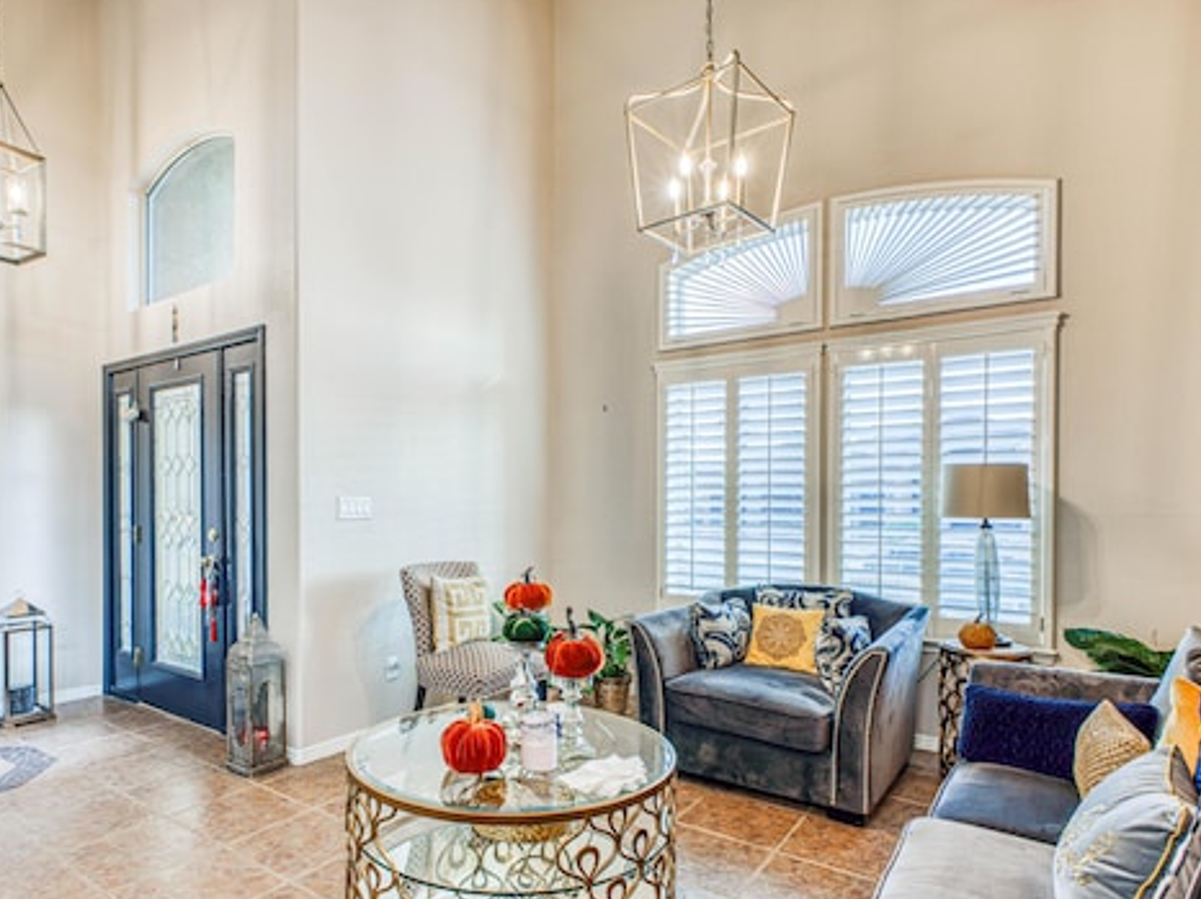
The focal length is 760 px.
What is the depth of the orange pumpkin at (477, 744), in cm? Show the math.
Edges: (478, 703), (478, 776)
Real size: about 21.3 cm
Size in pixels = 776 - 703 = 73 px
Depth = focal length * real size / size in pixels = 760 * 21.3 / 73 = 221.8 cm
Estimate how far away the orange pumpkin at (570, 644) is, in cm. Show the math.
Edges: (555, 631), (595, 675)
Real size: about 20.3 cm
Size in pixels = sqrt((595 - 555)^2 + (675 - 631)^2) = 59 px
Depth = focal length * real size / size in pixels = 760 * 20.3 / 59 = 261.5 cm
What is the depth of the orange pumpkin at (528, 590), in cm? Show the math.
Edges: (503, 593), (553, 594)
Real size: about 18.5 cm
Size in pixels = sqrt((553 - 503)^2 + (594 - 593)^2) = 50 px
Depth = focal length * real size / size in pixels = 760 * 18.5 / 50 = 281.2 cm
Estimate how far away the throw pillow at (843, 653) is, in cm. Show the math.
Edges: (865, 617), (820, 683)
Real size: about 39.1 cm
Size in pixels = sqrt((865 - 820)^2 + (683 - 617)^2) = 80 px
Depth = focal length * real size / size in pixels = 760 * 39.1 / 80 = 371.4 cm
